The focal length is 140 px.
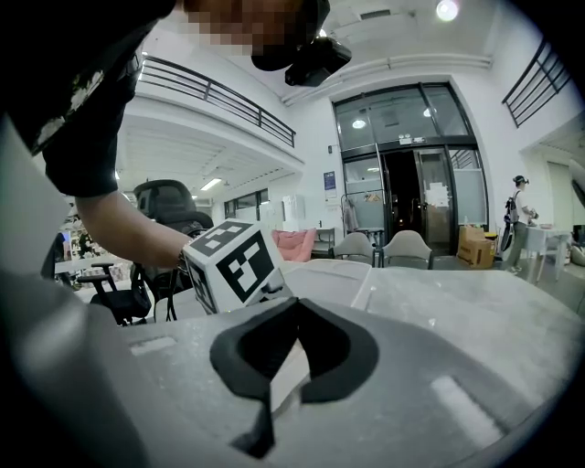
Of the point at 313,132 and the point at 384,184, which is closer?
the point at 384,184

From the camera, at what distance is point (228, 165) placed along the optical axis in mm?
3379

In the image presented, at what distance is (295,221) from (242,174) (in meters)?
2.431

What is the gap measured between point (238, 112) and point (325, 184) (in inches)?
104.34

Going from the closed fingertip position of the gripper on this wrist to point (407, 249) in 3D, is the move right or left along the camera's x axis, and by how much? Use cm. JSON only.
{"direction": "right", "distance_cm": 122.0}

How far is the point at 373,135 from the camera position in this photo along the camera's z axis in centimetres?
290.4

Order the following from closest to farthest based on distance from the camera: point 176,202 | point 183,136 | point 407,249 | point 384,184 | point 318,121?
point 176,202
point 407,249
point 183,136
point 384,184
point 318,121

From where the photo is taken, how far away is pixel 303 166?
3730 millimetres

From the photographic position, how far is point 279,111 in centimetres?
331.9

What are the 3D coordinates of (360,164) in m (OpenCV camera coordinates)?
(1.663, -1.731, 3.208)

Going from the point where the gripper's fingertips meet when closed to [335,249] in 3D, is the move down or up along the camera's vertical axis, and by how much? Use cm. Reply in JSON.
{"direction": "down", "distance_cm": 18.4}

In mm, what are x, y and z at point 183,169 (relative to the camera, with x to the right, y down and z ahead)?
(-3053, -1646, 2932)

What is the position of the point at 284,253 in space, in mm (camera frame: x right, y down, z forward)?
(-144, 280, 1654)

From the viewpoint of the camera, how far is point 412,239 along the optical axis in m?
1.246

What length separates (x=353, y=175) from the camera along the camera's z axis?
3.347 metres

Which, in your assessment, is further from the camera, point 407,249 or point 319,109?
point 319,109

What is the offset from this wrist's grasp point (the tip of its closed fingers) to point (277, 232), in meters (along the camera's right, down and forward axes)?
(-0.248, -0.026, 1.713)

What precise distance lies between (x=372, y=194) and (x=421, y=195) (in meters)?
1.205

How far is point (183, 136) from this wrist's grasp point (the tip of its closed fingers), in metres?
2.740

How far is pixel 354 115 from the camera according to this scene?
3.072 m

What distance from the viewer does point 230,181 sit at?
15.142ft

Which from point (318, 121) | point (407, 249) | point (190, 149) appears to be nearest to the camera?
point (407, 249)

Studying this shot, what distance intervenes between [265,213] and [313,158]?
6.983 ft

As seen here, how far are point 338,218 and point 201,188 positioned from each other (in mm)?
4336

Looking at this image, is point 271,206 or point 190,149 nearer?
point 190,149

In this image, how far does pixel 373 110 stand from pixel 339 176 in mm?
2249

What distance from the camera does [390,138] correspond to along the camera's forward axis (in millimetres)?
2684
